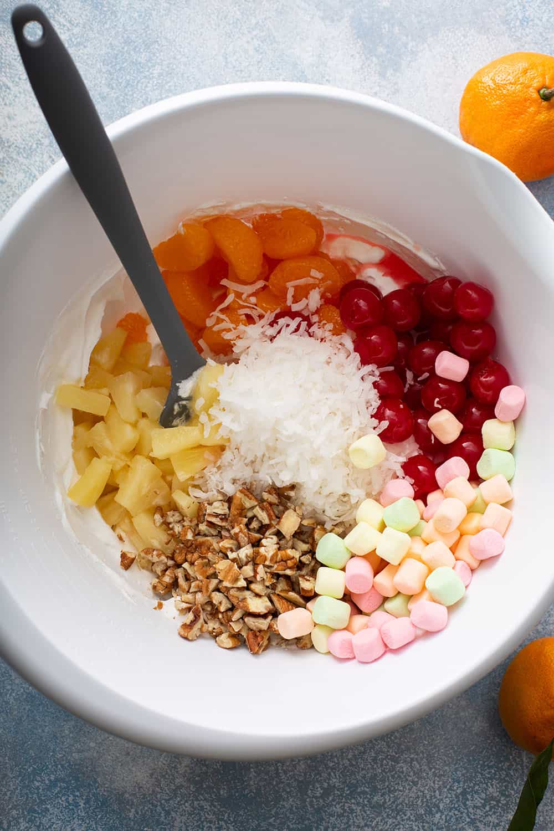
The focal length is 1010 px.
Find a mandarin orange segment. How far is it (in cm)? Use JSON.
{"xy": [306, 272], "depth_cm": 46.9}
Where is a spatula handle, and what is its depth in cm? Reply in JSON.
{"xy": [98, 176], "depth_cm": 39.4}
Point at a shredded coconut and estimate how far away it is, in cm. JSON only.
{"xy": [299, 418], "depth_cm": 46.4}
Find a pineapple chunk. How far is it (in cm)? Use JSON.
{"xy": [143, 487], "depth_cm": 46.8}
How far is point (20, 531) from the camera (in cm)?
43.0
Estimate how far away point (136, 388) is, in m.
0.48
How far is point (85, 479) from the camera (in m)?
0.46
